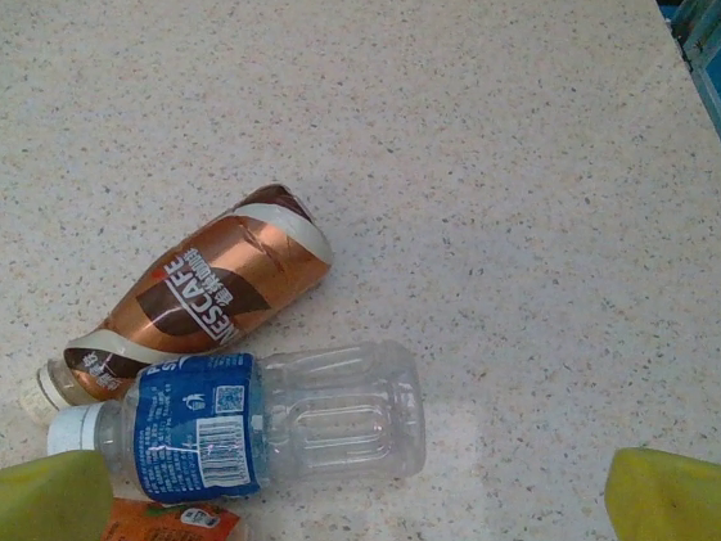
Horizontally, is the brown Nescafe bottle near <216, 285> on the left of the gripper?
yes

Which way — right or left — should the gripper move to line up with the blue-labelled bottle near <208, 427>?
left

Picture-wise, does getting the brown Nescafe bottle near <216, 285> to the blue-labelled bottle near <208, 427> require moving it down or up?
down

